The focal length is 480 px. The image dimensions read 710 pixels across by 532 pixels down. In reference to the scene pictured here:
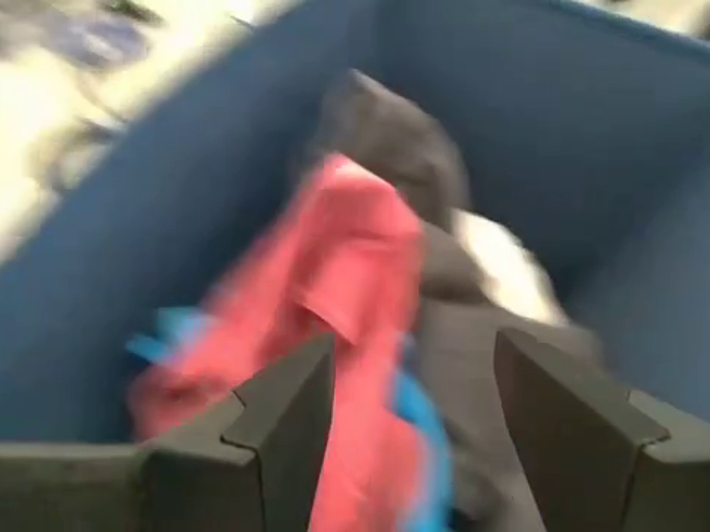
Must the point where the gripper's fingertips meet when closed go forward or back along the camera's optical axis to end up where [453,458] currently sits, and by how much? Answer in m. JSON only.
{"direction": "forward", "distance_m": 0.124}

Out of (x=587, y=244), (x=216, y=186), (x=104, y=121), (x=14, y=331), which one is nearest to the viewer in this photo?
(x=14, y=331)

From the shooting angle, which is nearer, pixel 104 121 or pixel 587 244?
pixel 587 244

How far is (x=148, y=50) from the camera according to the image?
2.225 feet

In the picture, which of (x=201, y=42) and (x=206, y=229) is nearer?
(x=206, y=229)

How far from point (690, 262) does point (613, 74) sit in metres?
0.13

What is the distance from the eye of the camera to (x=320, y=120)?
364mm

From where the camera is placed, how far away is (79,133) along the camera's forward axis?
593 millimetres

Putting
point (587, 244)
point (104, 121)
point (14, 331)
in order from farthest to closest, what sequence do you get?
point (104, 121), point (587, 244), point (14, 331)

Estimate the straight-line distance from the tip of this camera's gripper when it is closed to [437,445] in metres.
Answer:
0.14

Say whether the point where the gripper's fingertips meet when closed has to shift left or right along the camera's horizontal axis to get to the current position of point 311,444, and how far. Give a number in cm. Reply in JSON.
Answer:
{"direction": "left", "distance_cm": 2.2}

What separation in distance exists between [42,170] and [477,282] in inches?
20.84

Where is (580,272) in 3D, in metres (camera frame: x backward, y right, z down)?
(-0.412, 0.199, 0.006)

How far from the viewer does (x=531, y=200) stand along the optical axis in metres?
0.40

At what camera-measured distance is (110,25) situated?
70.8 centimetres

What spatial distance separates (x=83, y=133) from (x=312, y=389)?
63.0 centimetres

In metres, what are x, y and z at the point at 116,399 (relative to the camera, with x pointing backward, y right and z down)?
(-0.261, -0.128, 0.072)

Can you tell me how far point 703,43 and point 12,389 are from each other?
15.71 inches

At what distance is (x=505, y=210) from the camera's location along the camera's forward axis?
1.380 ft

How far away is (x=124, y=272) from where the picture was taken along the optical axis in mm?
247

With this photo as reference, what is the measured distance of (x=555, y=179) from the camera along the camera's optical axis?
1.228ft

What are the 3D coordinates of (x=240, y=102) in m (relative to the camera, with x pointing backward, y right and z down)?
(-0.293, -0.069, -0.099)

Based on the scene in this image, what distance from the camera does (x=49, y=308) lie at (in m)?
0.21

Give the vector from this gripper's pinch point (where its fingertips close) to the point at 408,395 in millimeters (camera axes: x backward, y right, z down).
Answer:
(-127, 12, 44)

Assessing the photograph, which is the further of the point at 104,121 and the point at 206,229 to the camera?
the point at 104,121

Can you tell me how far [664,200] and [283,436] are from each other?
0.35m

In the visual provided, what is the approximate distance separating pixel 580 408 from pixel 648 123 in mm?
314
